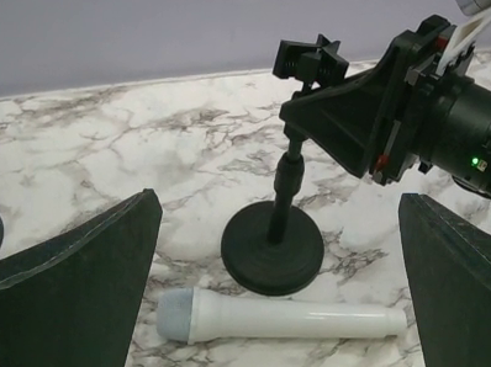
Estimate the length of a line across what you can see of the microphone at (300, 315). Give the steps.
True span ≈ 23.2 cm
Edges: (157, 315), (405, 315)
Apparent span = 405 - 157 = 248 px
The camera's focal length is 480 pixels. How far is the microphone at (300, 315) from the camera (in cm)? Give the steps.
Depth = focal length * true span / apparent span = 480 * 23.2 / 248 = 44.9 cm
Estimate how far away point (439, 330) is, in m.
0.111
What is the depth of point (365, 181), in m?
0.613
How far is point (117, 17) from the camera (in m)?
0.592
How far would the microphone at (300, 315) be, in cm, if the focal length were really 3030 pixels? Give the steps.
Depth = focal length * true span / apparent span = 3030 * 23.2 / 248 = 283.5 cm
